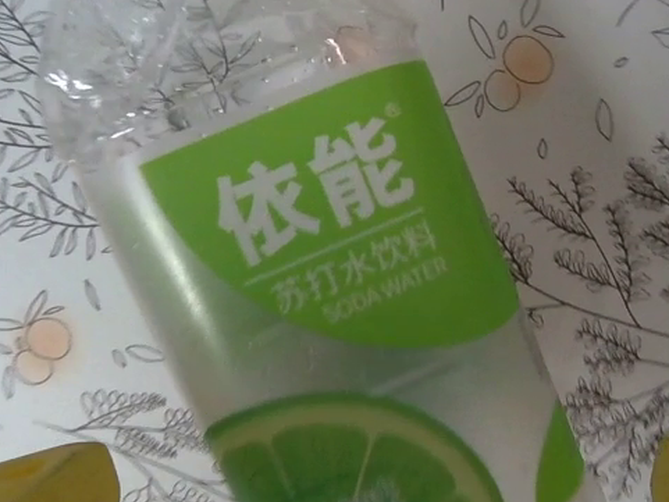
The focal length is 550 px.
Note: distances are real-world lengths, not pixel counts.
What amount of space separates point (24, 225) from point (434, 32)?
0.105 m

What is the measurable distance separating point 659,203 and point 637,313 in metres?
0.029

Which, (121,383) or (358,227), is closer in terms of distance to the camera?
(358,227)

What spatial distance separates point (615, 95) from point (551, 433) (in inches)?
3.57

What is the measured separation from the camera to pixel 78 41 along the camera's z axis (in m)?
0.126

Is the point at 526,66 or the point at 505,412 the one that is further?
the point at 526,66

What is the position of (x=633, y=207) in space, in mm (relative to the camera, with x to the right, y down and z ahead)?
(76, -11, 132)

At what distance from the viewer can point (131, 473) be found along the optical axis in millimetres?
132

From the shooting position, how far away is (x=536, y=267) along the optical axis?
13.3 centimetres

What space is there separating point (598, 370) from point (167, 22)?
0.135 meters

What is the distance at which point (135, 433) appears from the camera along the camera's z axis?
132 millimetres

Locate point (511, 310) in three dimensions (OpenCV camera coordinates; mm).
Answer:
(27, 9, 81)

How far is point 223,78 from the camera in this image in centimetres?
12.7

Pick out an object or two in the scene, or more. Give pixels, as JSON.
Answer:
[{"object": "green-labelled soda water bottle", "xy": [333, 245]}]

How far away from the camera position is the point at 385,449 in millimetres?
75

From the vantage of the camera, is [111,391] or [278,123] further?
[111,391]

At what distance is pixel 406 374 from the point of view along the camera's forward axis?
0.246 ft

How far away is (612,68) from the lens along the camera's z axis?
0.130m
